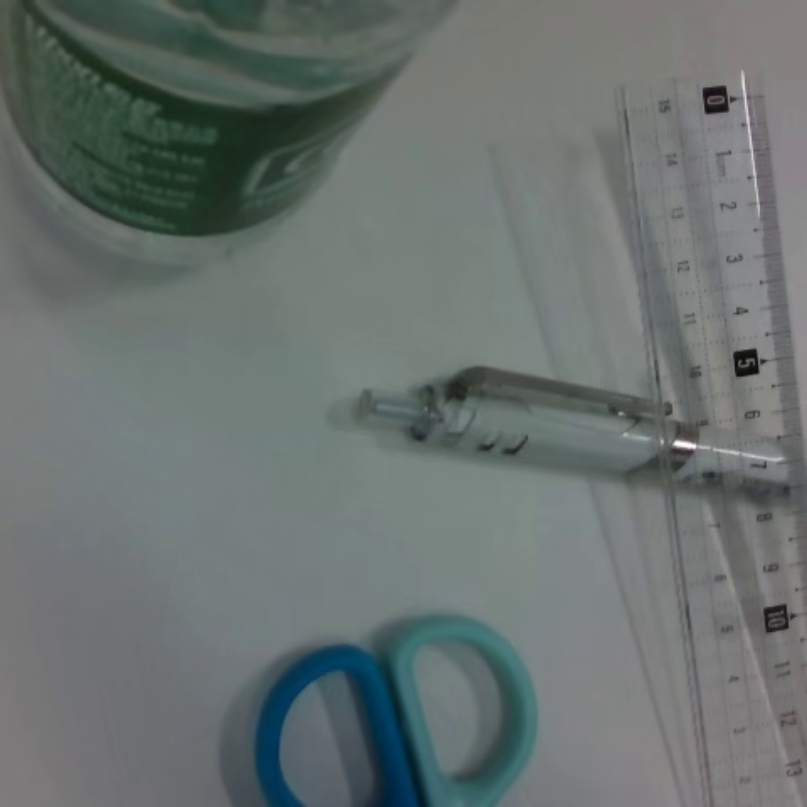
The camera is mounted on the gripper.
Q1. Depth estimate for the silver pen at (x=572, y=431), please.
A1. 19 cm

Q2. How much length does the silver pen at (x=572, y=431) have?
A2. 9 cm

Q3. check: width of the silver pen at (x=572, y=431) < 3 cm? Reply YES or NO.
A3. YES

